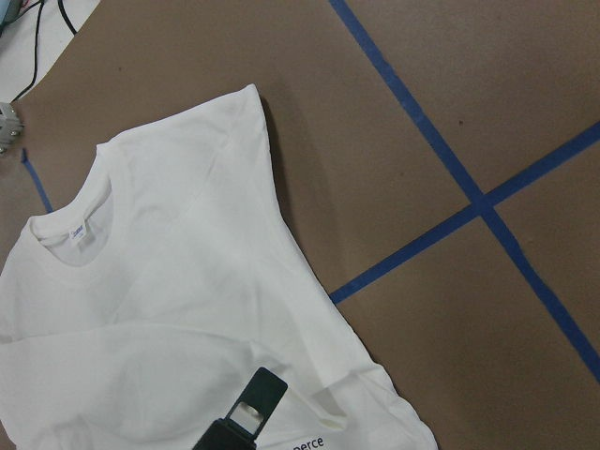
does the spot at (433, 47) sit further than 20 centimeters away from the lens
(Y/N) Y
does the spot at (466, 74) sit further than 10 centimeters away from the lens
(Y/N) Y
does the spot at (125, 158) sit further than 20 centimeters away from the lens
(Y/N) Y
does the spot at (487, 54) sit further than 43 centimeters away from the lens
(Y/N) N
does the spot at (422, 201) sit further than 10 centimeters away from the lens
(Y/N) Y
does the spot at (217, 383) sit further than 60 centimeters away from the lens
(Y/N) N
